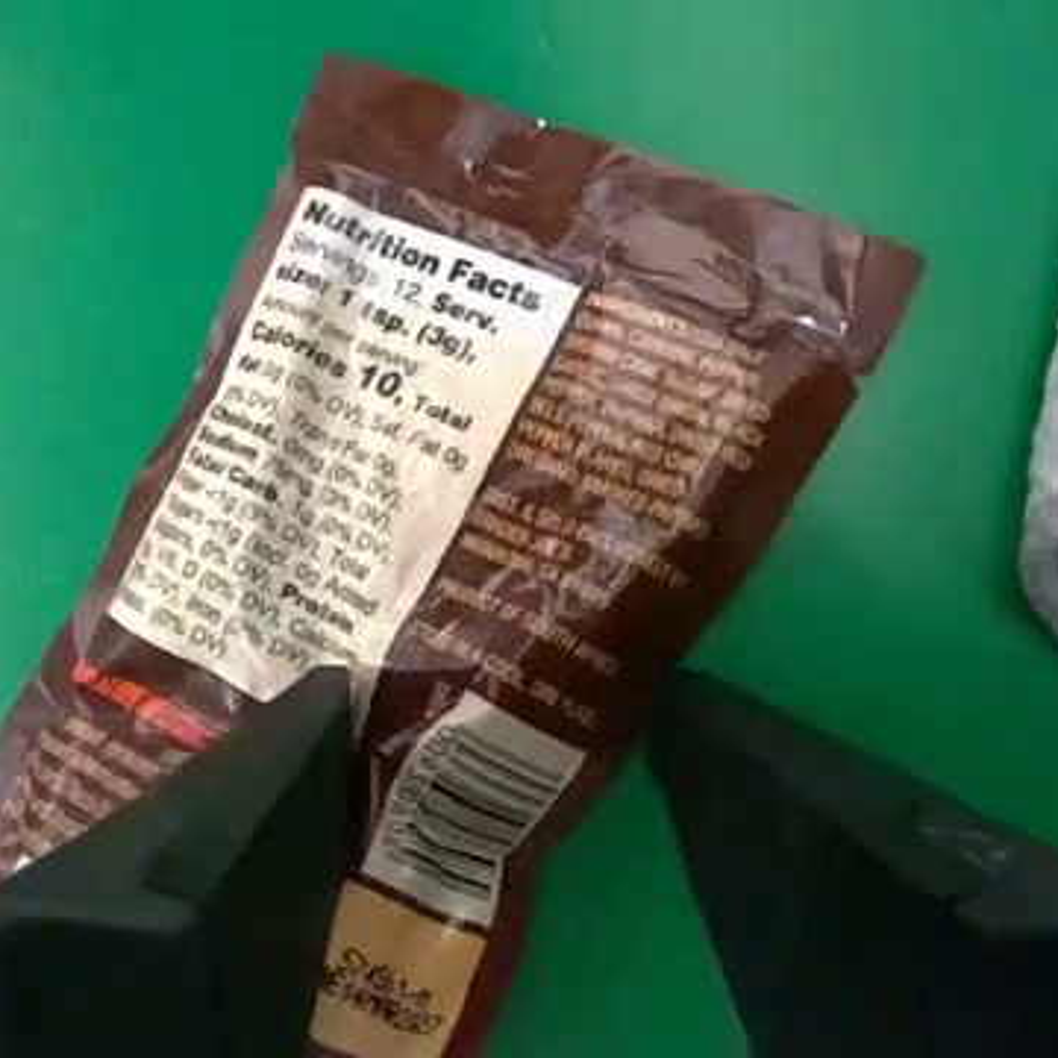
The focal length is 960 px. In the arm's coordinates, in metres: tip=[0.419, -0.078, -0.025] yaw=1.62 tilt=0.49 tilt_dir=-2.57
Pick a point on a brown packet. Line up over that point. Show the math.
Brown packet: at (477, 504)
Going straight down, the gripper lands at: (514, 704)
Error right in the image ≈ -0.001 m
Error up in the image ≈ 0.021 m
Image right, in the arm's axes = (cos(yaw), sin(yaw)) = (cos(1.62), sin(1.62)) = (-0.049, 0.999)
Image up, in the arm's axes = (-sin(yaw), cos(yaw)) = (-0.999, -0.049)
Move = error right × image right + error up × image up = -0.001 × (-0.049, 0.999) + 0.021 × (-0.999, -0.049) = (-0.021, -0.002) m
Goal = tip + move = (0.419, -0.078) + (-0.021, -0.002) = (0.398, -0.080) m
Distance to move = √((-0.021)² + (-0.002)²) = 0.021 m
Lined up before the move (within 0.02 m)? 0.021 ≥ 0.02, so no
